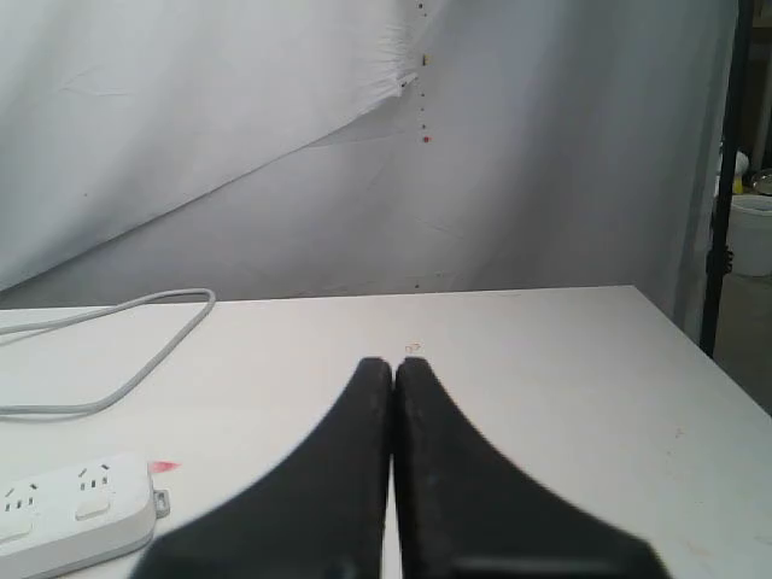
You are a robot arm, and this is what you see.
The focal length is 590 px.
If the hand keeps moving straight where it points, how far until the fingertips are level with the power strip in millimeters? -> Approximately 174 mm.
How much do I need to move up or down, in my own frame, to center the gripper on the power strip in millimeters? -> That's 184 mm down, gripper frame.
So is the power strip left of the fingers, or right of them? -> Left, I think.
